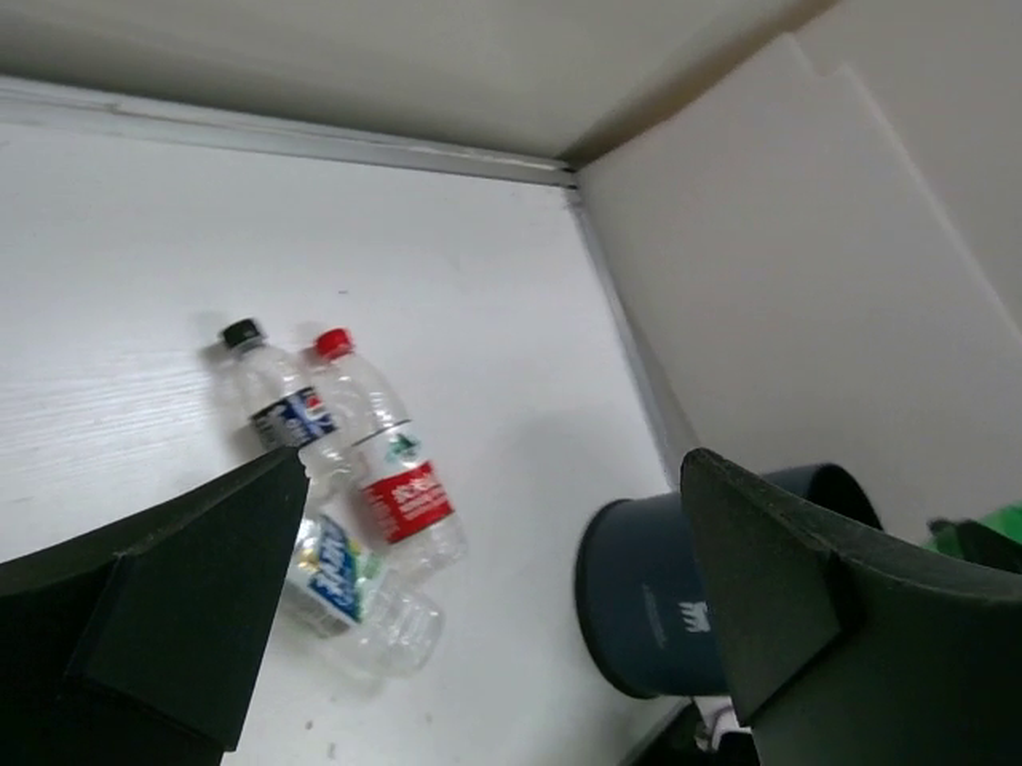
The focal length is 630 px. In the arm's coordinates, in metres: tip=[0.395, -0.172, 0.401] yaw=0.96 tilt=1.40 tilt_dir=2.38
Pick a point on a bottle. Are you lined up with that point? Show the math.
Bottle: pixel (392, 471)
Spot straight below the gripper: (124, 609)
Offset right in the picture ≈ 0.160 m
Offset up in the picture ≈ 0.117 m
Picture right, in the arm's axes = (cos(yaw), sin(yaw)) = (cos(0.96), sin(0.96)) = (0.574, 0.819)
Picture up, in the arm's axes = (-sin(yaw), cos(yaw)) = (-0.819, 0.574)
Move = offset right × picture right + offset up × picture up = 0.160 × (0.574, 0.819) + 0.117 × (-0.819, 0.574) = (-0.004, 0.198) m
Target = tip + move = (0.395, -0.172) + (-0.004, 0.198) = (0.391, 0.026) m
Length of the move = √((-0.004)² + 0.198²) = 0.198 m
Lined up (within 0.02 m)? 0.198 ≥ 0.02, so no
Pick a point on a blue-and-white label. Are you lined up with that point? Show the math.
Blue-and-white label: pixel (293, 422)
Spot straight below the gripper: (124, 609)
Offset right in the picture ≈ 0.070 m
Offset up in the picture ≈ 0.136 m
Picture right, in the arm's axes = (cos(yaw), sin(yaw)) = (cos(0.96), sin(0.96)) = (0.574, 0.819)
Picture up, in the arm's axes = (-sin(yaw), cos(yaw)) = (-0.819, 0.574)
Move = offset right × picture right + offset up × picture up = 0.070 × (0.574, 0.819) + 0.136 × (-0.819, 0.574) = (-0.071, 0.135) m
Target = tip + move = (0.395, -0.172) + (-0.071, 0.135) = (0.324, -0.037) m
Length of the move = √((-0.071)² + 0.135²) = 0.153 m
Lined up (within 0.02 m)? 0.153 ≥ 0.02, so no
